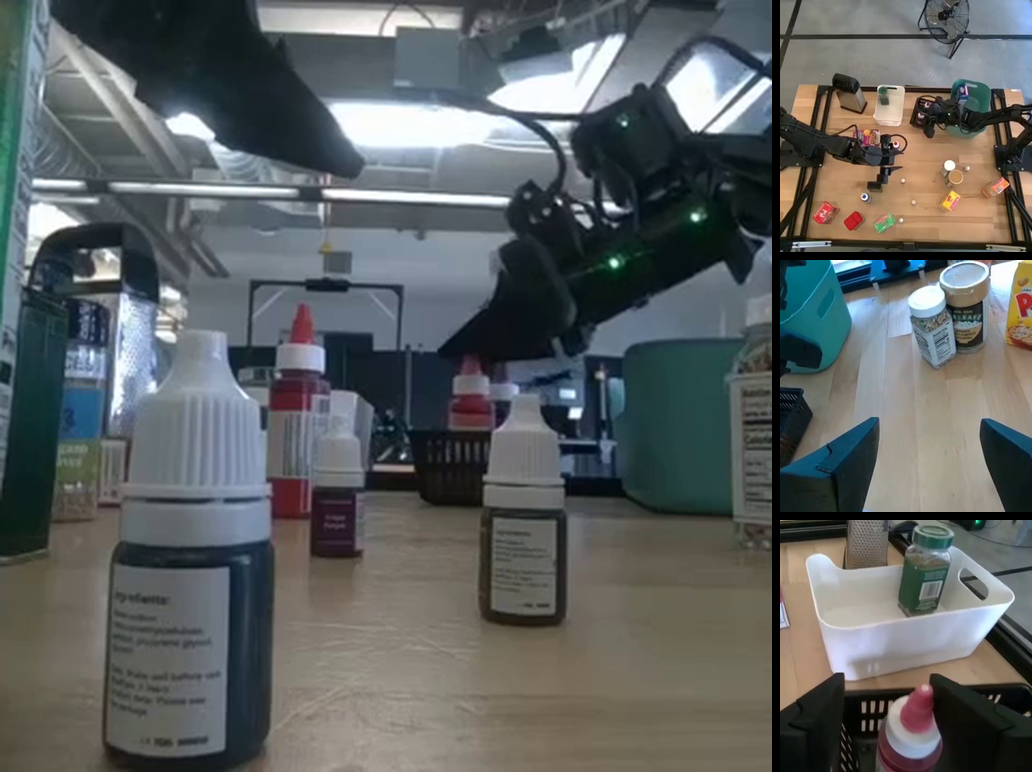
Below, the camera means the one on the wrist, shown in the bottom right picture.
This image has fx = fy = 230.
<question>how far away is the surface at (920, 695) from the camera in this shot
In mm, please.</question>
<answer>101</answer>
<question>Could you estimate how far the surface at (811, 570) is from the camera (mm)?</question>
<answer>242</answer>
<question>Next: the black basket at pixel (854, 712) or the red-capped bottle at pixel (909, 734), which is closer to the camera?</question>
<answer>red-capped bottle</answer>
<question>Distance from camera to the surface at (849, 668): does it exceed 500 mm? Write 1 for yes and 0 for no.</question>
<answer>0</answer>
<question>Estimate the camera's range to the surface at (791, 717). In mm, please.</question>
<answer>60</answer>
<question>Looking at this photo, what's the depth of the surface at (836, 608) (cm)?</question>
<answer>30.5</answer>
